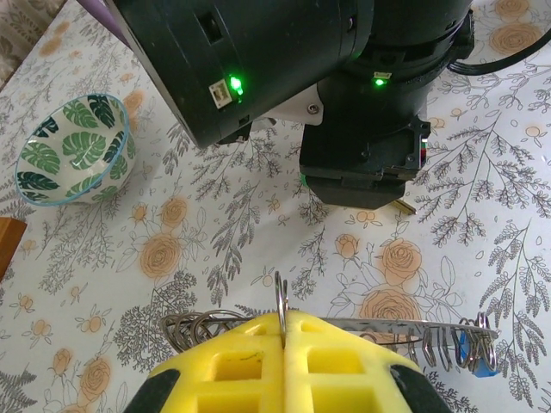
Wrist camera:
The floral tablecloth near (482, 215) appears at a camera distance of 9.2 inches.
Taking depth into account, the surface at (174, 216) and the floral tablecloth near (482, 215) are 9.8 inches apart.
From the surface at (240, 243) to the surface at (206, 162) it is 3.7 inches.
Comparing the surface at (206, 162) with the surface at (366, 345), the object at greater depth is the surface at (206, 162).
Between the surface at (162, 274) and the surface at (434, 95), the distance is 11.0 inches.
The Euclidean distance from the surface at (523, 384) to the surface at (366, 345) measures 7.2 inches.
The camera sees the surface at (162, 274) at a depth of 11.3 inches.
Judging by eye, the surface at (523, 384) is 7.4 inches from the camera.
